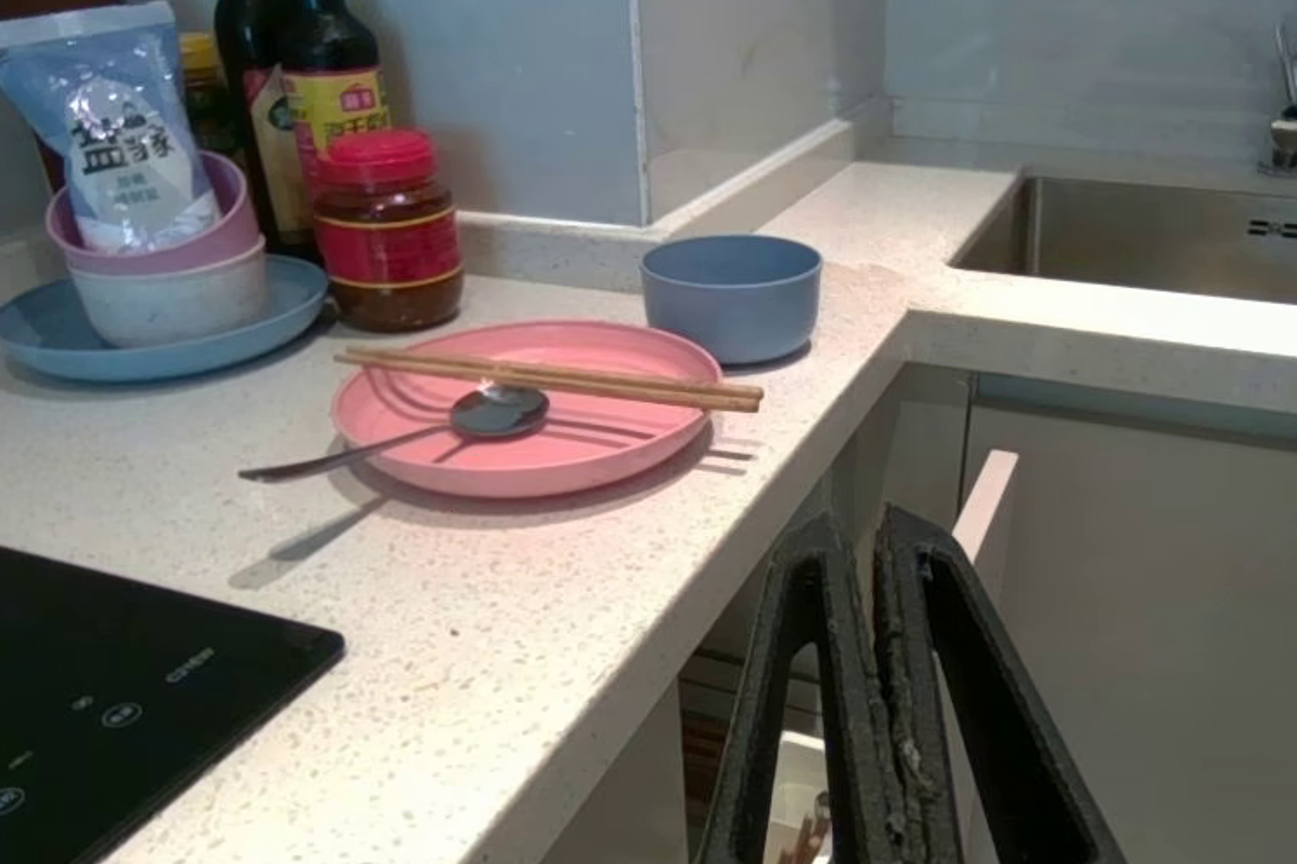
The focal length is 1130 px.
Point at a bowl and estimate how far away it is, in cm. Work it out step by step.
Location: (762, 311)
Opposite edges: (645, 304), (819, 296)
Apparent span = √((819 − 645)² + (304 − 296)²) = 174 px
Actual span ≈ 10.6 cm
Distance = focal length × actual span ÷ apparent span = 1130 × 10.6 ÷ 174 = 68.8 cm
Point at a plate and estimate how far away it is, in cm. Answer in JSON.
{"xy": [44, 332], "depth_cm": 67.7}
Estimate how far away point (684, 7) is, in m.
0.77
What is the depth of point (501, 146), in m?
0.81
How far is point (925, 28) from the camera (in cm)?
124.7
